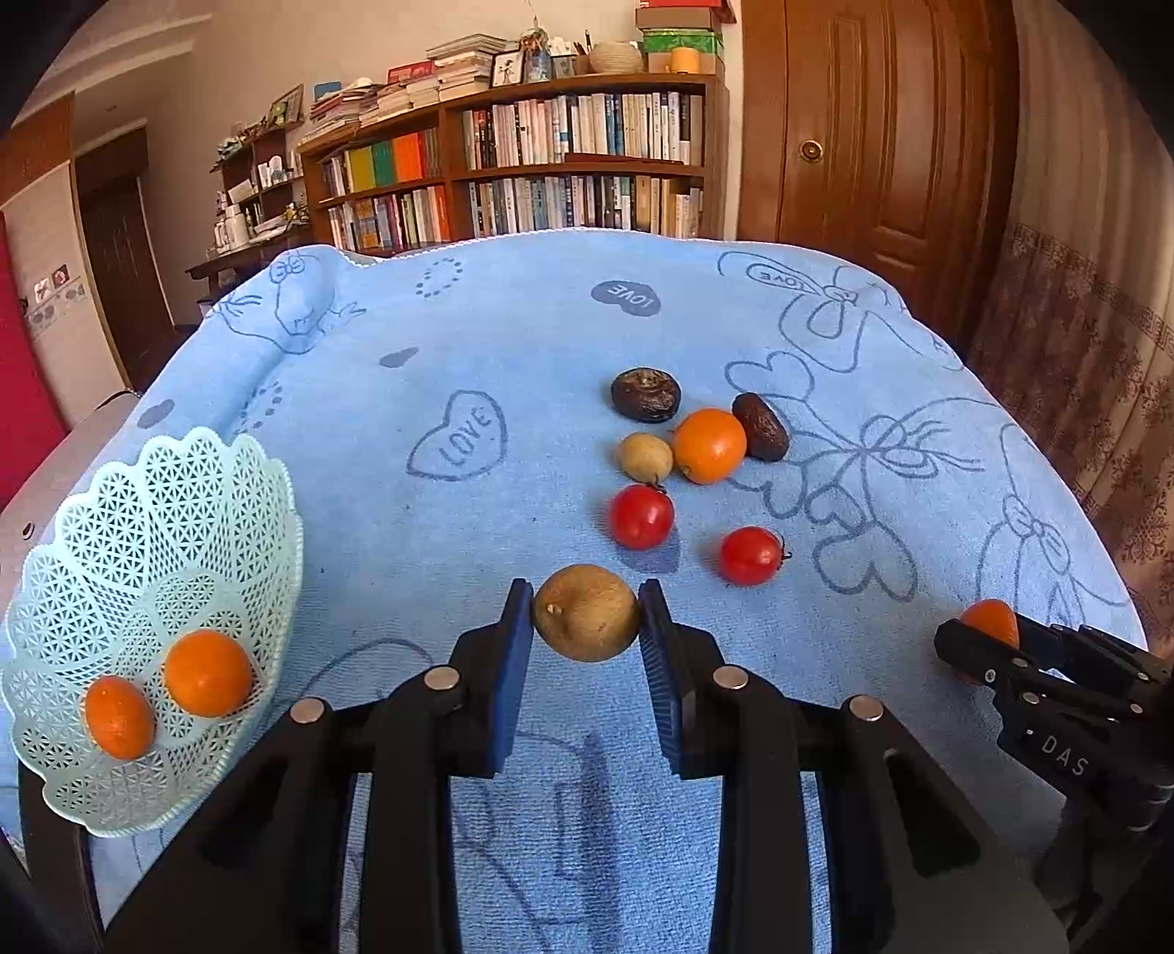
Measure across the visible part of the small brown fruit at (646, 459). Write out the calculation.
Actual span ≈ 3.0 cm
Opposite edges: (618, 445), (671, 471)
Span in the image = √((671 − 618)² + (471 − 445)²) = 59 px
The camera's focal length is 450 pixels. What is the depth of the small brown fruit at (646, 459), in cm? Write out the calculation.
Depth = focal length × actual span ÷ span in the image = 450 × 3.0 ÷ 59 = 22.9 cm
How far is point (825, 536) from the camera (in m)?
0.204
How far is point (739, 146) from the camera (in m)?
0.995
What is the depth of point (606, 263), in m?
0.452
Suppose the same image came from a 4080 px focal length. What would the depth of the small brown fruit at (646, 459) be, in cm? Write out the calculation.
Depth = focal length × actual span ÷ span in the image = 4080 × 3.0 ÷ 59 = 207.5 cm
